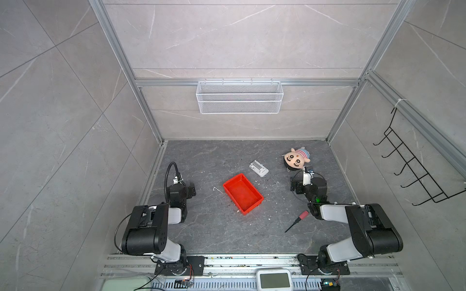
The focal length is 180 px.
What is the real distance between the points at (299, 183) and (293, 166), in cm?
19.0
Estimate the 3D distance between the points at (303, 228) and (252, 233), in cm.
25.1
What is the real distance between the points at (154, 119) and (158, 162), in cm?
27.8
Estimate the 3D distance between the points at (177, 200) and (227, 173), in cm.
38.7
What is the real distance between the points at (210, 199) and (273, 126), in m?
0.633
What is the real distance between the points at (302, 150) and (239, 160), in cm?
39.0
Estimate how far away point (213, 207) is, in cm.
91.9
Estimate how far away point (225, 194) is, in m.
0.965
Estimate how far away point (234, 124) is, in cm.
118.1
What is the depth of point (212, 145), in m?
1.207
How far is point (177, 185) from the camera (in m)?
0.759
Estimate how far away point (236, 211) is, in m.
0.907
